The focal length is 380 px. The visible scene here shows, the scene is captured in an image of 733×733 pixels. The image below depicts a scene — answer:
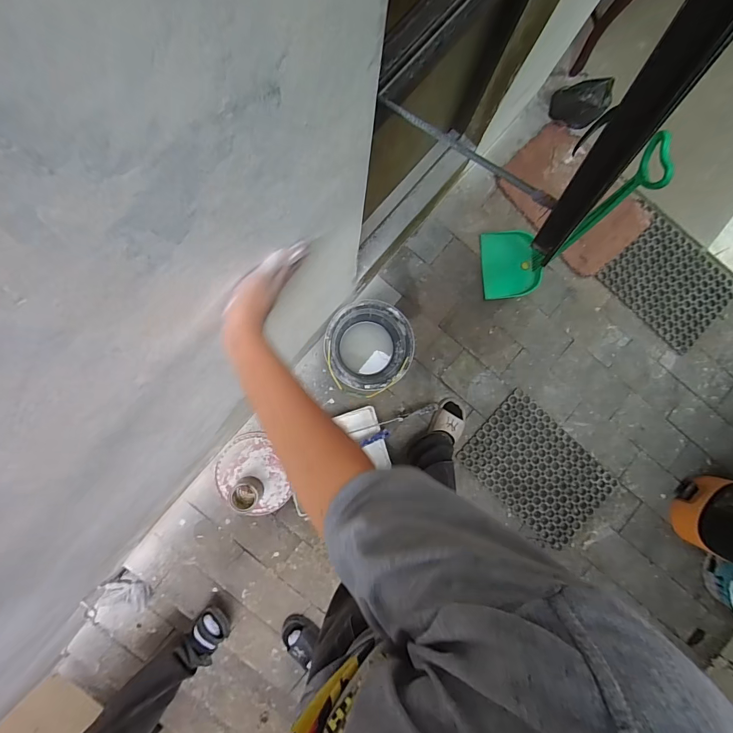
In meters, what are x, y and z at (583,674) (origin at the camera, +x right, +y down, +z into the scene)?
(0.090, 0.128, 0.156)

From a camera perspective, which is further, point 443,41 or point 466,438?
point 466,438

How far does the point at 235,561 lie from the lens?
1.316 meters

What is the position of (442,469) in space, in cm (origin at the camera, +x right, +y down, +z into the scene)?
(21.4, 29.0, 105.4)

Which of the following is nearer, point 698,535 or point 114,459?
point 114,459

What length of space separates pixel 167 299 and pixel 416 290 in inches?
44.55

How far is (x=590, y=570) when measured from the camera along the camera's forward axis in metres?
1.355

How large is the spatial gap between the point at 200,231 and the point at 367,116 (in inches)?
9.63

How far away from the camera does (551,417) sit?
140.2 cm

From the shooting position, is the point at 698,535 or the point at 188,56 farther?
the point at 698,535

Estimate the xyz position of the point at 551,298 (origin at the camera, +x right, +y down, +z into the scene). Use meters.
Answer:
(0.697, -0.256, 1.419)

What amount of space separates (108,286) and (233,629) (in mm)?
1444

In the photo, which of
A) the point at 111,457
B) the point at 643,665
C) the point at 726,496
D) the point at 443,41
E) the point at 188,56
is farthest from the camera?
the point at 726,496

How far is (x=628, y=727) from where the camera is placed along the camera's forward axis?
14.0 centimetres

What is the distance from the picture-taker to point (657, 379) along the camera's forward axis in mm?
1449

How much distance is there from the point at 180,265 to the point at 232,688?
67.99 inches

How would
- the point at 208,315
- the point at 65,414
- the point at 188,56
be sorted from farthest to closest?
the point at 208,315
the point at 65,414
the point at 188,56

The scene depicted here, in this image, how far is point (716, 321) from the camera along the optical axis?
4.744ft

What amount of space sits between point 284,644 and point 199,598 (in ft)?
1.103

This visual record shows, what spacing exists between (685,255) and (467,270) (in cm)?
85.4

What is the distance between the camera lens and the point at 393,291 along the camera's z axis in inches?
54.43

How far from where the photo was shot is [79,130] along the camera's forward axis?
18.5 cm

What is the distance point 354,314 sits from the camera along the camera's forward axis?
1.262 m
